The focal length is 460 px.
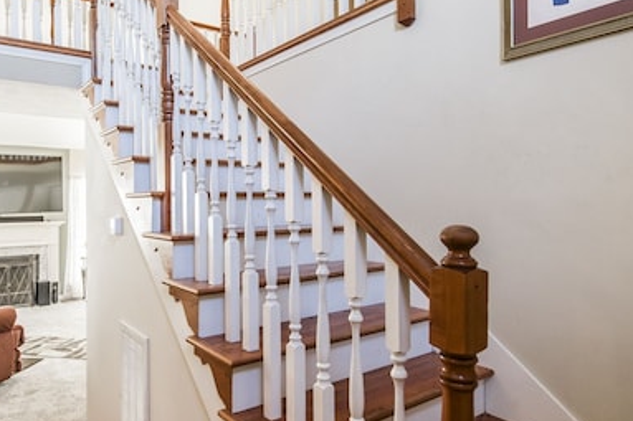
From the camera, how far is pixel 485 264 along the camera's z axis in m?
1.98

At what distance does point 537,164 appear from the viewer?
1.82 metres

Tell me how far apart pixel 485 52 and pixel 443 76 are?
196 millimetres

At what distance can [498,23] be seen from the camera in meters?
1.91

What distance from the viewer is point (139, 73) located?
7.42 ft

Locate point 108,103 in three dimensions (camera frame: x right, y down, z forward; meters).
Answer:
(-1.20, -0.62, 2.54)

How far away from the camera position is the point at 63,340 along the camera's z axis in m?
5.20

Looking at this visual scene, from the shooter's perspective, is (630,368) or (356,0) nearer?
(630,368)

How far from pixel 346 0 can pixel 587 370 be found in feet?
6.80

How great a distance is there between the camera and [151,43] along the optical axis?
7.22 feet

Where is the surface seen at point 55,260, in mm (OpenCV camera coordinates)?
(-4298, 809, 7217)

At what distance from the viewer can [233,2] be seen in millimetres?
3491

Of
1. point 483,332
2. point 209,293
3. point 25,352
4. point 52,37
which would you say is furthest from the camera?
point 25,352

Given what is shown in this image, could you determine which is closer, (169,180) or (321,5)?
(169,180)

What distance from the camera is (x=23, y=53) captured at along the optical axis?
110 inches

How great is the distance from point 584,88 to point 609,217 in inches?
17.8

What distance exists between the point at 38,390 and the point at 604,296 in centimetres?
410

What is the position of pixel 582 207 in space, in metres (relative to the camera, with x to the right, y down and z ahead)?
(0.92, -0.01, 1.72)

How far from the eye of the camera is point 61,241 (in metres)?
7.42

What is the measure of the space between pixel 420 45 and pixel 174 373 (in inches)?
70.3

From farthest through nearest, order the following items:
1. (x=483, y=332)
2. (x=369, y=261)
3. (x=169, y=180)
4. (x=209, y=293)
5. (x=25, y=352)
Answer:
1. (x=25, y=352)
2. (x=369, y=261)
3. (x=169, y=180)
4. (x=209, y=293)
5. (x=483, y=332)

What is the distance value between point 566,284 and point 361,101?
1.28 meters
